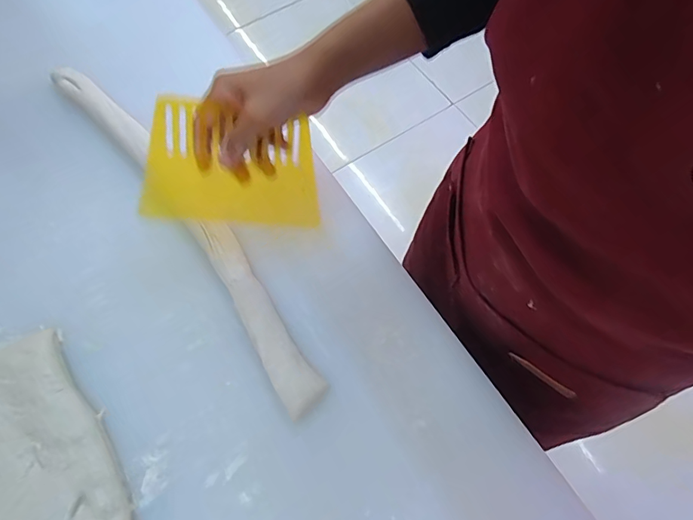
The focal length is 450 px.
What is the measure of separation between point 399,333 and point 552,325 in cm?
14.7

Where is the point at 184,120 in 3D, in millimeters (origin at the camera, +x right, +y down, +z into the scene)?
(-131, -113, 367)

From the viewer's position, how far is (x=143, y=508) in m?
0.391

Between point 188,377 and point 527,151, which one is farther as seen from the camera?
point 188,377

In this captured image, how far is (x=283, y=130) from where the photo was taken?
391 mm

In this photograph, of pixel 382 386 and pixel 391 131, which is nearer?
pixel 382 386

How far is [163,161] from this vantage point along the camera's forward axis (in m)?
0.373

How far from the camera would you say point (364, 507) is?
0.379 m

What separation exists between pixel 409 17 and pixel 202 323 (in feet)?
1.116

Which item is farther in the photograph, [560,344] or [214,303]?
[214,303]

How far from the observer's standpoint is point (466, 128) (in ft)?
4.759

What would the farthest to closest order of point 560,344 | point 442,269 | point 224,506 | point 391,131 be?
point 391,131 → point 442,269 → point 224,506 → point 560,344

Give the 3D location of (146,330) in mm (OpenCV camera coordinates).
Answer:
(-198, 70, 448)

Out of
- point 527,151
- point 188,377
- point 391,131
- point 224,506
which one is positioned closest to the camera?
point 527,151

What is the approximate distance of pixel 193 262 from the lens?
46.8 cm

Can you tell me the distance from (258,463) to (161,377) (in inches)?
4.93

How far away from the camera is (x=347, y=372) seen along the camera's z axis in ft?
1.396

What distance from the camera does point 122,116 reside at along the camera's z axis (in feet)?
1.963

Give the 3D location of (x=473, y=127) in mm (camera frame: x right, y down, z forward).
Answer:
(413, -430, 1444)

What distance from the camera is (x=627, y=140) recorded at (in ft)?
0.597

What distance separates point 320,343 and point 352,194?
3.358ft

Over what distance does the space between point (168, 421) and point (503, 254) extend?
329 millimetres

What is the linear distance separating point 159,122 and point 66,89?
0.949ft
